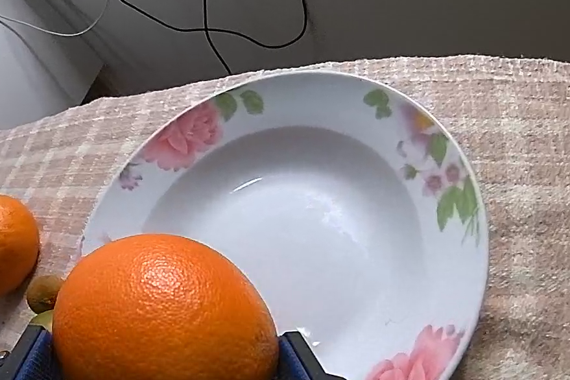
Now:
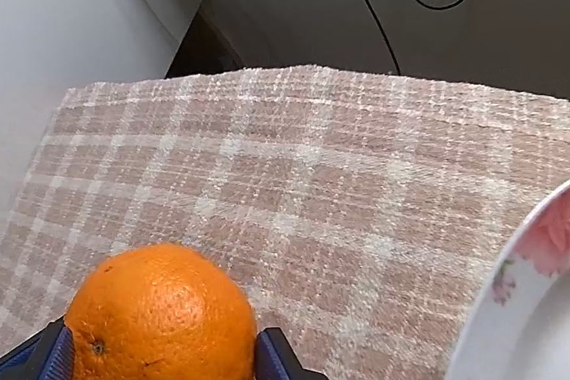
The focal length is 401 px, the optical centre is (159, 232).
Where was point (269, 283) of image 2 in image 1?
[47, 224]
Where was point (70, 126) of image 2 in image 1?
out of view
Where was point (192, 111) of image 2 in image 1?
[36, 138]
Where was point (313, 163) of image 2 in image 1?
[83, 153]
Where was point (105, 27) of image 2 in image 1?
[14, 92]
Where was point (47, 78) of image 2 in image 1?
out of view
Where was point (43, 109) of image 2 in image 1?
out of view
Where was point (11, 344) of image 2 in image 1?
out of view
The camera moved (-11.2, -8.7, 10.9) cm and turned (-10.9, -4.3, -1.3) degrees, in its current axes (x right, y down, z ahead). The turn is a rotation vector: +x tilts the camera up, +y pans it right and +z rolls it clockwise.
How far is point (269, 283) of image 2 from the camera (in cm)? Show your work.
Match in image 1: (47, 224)
Lens distortion: small
Without the rotation = (47, 224) rotated by (10.9, 4.3, 1.3) degrees = (78, 145)
Parallax in x = 78 - 269 = -191 px
Pixels from centre = 78 - 159 = -81 px
Depth = (focal length * move right - pixels from centre * move ahead) / parallax = (401 * (-11.2) - (-81) * 10.9) / (-191) = (-4491.2 - (-882.9)) / (-191) = -3608.3 / (-191) = 18.9 cm
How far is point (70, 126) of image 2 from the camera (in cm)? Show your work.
Match in image 1: out of view, so can't triangulate
Depth: about 33.4 cm
